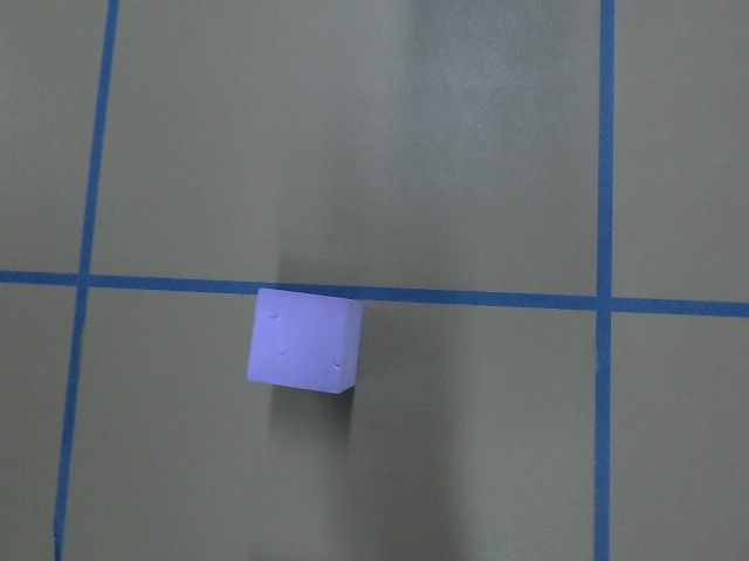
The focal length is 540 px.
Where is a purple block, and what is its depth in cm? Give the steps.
Pixel: (303, 341)
Edge pixels: (299, 388), (312, 294)
Apparent size = √((312 - 299)² + (388 - 294)²) = 95 px
Physical size ≈ 6.3 cm
Distance from the camera = focal length · physical size / apparent size = 540 · 6.3 / 95 = 35.8 cm
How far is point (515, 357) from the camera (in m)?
0.401
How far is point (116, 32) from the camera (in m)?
0.483
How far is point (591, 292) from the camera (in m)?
0.398
